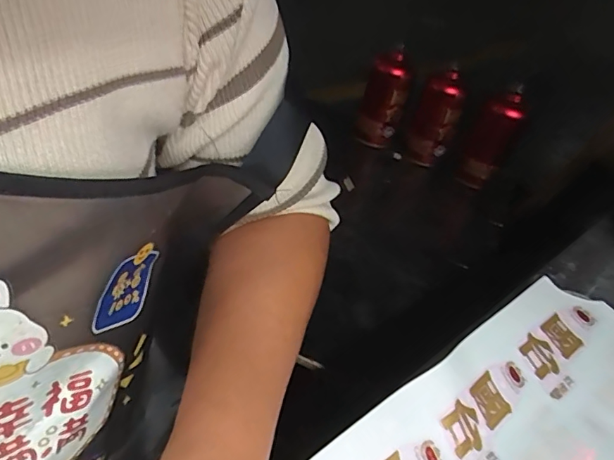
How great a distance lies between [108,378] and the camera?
23.8 cm

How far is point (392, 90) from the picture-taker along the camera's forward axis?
2.960ft

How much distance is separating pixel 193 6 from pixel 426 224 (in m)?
0.791

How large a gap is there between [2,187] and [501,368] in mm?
325

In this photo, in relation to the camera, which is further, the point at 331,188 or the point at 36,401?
the point at 331,188

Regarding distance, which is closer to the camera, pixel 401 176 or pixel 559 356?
pixel 559 356

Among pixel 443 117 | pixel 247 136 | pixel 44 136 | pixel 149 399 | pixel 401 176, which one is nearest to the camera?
pixel 44 136

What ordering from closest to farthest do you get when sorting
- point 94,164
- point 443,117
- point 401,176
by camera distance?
point 94,164 → point 443,117 → point 401,176

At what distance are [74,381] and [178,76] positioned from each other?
0.145 metres

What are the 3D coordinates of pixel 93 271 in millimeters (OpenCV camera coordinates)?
(-86, 17, 199)

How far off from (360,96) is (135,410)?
0.792m

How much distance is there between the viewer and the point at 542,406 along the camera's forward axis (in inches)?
13.81

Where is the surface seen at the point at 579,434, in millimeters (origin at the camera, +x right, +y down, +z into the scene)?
(188, 142, 341)

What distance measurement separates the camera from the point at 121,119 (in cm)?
20.2

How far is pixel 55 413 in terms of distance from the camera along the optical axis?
8.75 inches

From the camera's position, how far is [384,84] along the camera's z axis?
918mm

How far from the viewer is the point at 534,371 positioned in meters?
0.364

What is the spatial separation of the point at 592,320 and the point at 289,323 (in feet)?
0.910

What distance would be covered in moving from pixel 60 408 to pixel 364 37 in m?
0.886

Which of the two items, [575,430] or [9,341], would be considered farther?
[575,430]

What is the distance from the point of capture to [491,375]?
346 millimetres

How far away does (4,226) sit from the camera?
166 mm

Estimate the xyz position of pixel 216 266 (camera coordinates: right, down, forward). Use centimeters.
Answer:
(-5.6, 2.3, 30.7)
